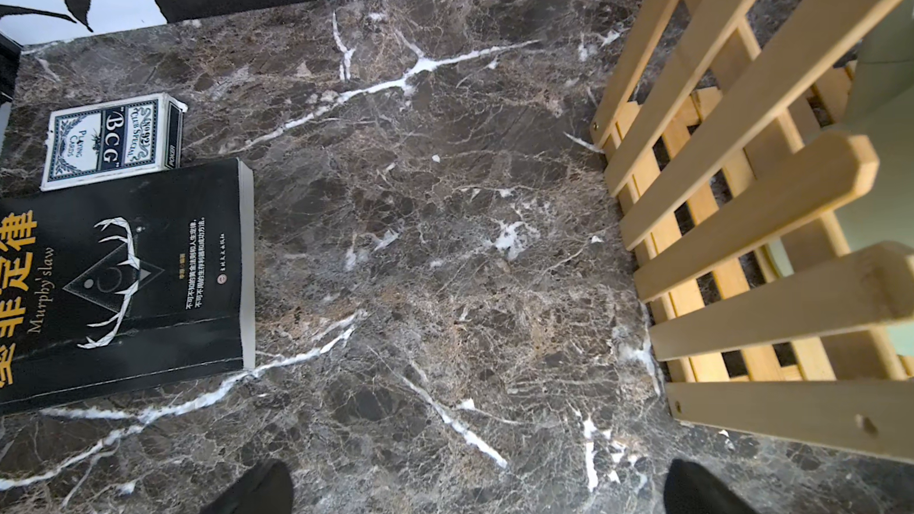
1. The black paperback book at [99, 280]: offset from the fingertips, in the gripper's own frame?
left by 26.2 centimeters, down by 4.9 centimeters, forward by 17.3 centimeters
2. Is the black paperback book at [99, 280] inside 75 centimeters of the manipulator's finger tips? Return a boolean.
true
